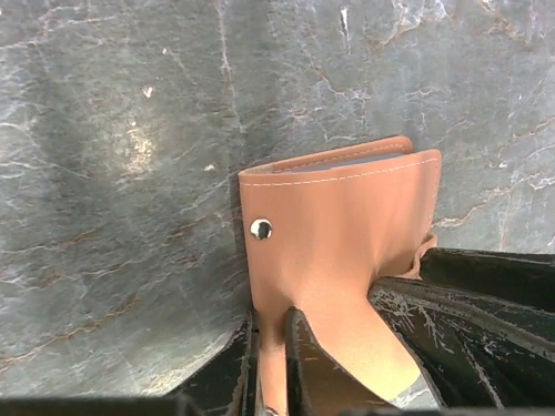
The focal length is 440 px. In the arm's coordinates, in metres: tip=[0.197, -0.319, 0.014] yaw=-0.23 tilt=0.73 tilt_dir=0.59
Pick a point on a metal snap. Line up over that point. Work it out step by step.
Metal snap: at (262, 227)
Going straight down, the gripper lands at: (263, 317)
Error right in the image: about -0.004 m
Error up in the image: about 0.035 m
Image right, in the arm's axes = (cos(yaw), sin(yaw)) = (cos(-0.23), sin(-0.23)) = (0.974, -0.228)
Image up, in the arm's axes = (-sin(yaw), cos(yaw)) = (0.228, 0.974)
Move = error right * image right + error up * image up = -0.004 * (0.974, -0.228) + 0.035 * (0.228, 0.974) = (0.004, 0.035) m
New position = tip + move = (0.197, -0.319) + (0.004, 0.035) = (0.201, -0.284) m
Distance to move = sqrt(0.004^2 + 0.035^2) = 0.035 m
Already lined up (within 0.02 m)? 0.035 >= 0.02, so no
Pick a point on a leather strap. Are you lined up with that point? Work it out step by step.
Leather strap: at (337, 219)
Going straight down, the gripper lands at: (263, 317)
Error right in the image: about 0.019 m
Error up in the image: about 0.036 m
Image right, in the arm's axes = (cos(yaw), sin(yaw)) = (cos(-0.23), sin(-0.23)) = (0.974, -0.228)
Image up, in the arm's axes = (-sin(yaw), cos(yaw)) = (0.228, 0.974)
Move = error right * image right + error up * image up = 0.019 * (0.974, -0.228) + 0.036 * (0.228, 0.974) = (0.027, 0.031) m
New position = tip + move = (0.197, -0.319) + (0.027, 0.031) = (0.224, -0.288) m
Distance to move = sqrt(0.027^2 + 0.031^2) = 0.041 m
Lined up (within 0.02 m)? 0.041 >= 0.02, so no
